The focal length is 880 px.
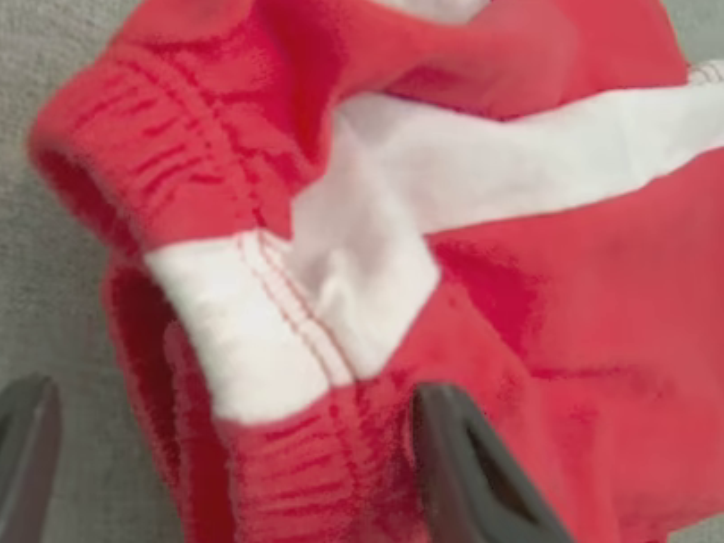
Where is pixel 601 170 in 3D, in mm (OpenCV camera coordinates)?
(45, -19, 181)

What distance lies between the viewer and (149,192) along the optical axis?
0.315 ft

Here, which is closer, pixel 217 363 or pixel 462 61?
pixel 217 363

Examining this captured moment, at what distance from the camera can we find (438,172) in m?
0.144

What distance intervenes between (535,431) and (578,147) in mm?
55

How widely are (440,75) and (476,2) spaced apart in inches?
2.93

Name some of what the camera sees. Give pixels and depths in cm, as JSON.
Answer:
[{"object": "elastic waistband", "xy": [297, 497], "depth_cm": 9.8}]

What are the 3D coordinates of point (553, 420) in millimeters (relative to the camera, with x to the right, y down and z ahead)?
(35, 28, 167)

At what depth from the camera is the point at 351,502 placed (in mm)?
103

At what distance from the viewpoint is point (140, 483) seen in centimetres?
14.6

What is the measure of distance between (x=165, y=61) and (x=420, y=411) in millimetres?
51

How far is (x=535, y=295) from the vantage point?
0.537ft

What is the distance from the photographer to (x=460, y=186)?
147 mm

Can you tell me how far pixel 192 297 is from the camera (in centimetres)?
9.4

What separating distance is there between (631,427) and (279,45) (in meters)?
0.120

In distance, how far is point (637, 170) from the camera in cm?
19.2

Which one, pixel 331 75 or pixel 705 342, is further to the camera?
pixel 705 342

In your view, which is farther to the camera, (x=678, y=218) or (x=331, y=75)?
(x=678, y=218)
